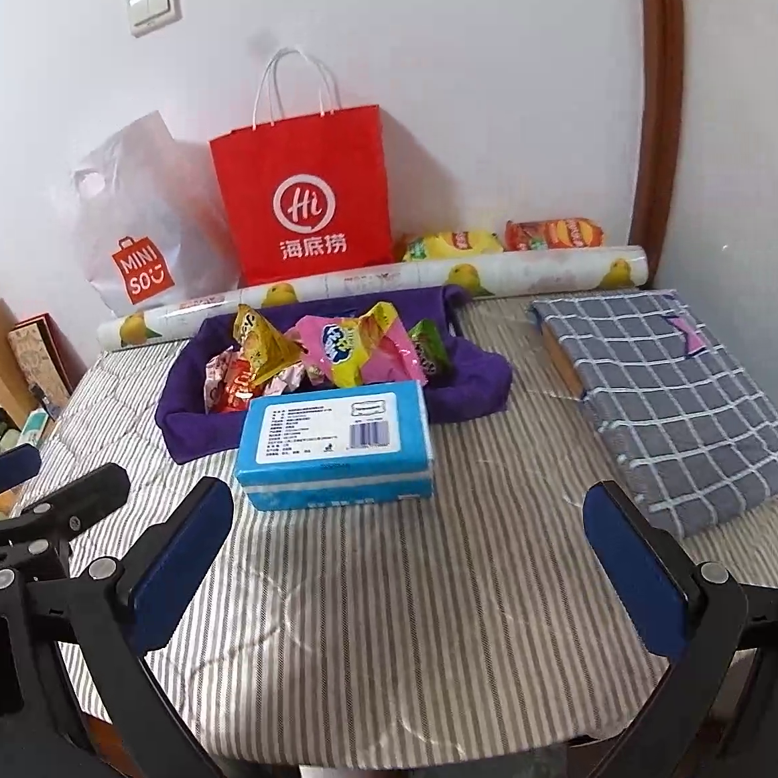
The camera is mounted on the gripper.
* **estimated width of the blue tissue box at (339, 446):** 9.8 centimetres
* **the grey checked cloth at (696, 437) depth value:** 31.9 centimetres
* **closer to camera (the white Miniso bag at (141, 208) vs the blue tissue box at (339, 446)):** the blue tissue box
